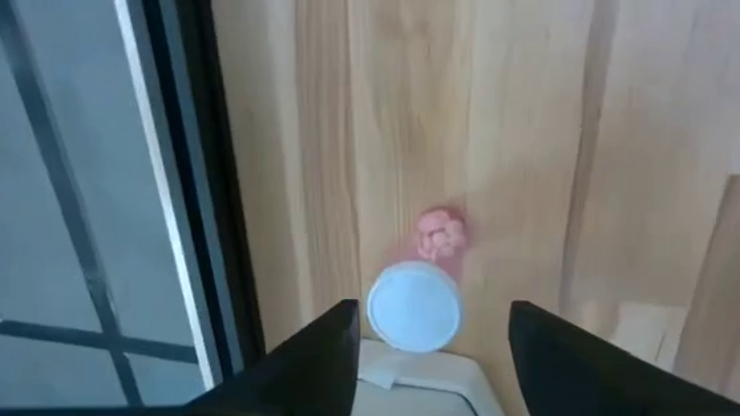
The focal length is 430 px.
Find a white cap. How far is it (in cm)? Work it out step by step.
Location: (415, 306)
Edge pixels: (367, 306), (461, 306)
Apparent size = 461 - 367 = 94 px
True size: about 2.4 cm
Depth = focal length * true size / apparent size = 430 * 2.4 / 94 = 11.0 cm
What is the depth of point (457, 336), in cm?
18.5
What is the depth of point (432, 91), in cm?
14.5
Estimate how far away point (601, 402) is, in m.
0.066
